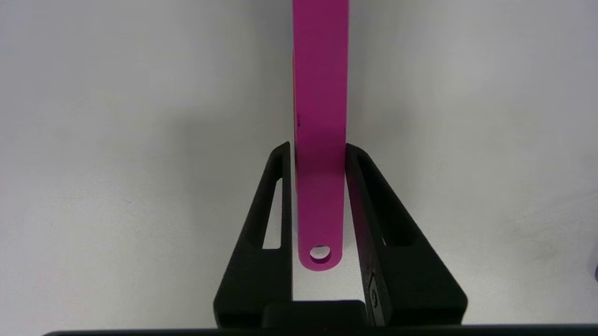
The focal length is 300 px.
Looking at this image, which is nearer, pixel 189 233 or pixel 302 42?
pixel 302 42

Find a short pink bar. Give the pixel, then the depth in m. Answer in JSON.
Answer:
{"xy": [320, 94], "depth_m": 0.108}

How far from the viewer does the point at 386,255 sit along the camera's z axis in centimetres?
7.5

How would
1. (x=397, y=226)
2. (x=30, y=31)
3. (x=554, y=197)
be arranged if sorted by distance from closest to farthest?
(x=397, y=226)
(x=30, y=31)
(x=554, y=197)

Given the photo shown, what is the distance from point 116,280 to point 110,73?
0.315 feet

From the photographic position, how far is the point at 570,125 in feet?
0.480

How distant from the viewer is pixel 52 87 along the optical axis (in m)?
0.126

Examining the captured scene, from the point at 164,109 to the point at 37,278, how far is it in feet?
0.332

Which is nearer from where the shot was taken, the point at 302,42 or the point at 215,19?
the point at 302,42

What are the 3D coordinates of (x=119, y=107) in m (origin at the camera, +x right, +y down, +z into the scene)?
(-0.076, -0.025, 0.129)

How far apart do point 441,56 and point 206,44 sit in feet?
0.341

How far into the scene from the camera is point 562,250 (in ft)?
0.522

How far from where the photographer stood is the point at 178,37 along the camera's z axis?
0.126m

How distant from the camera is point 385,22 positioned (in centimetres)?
13.1

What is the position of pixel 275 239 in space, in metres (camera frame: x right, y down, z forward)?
(-0.010, 0.035, 0.144)

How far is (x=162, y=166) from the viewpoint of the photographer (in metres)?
0.135

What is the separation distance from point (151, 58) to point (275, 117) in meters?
0.058

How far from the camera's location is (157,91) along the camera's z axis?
12.9cm
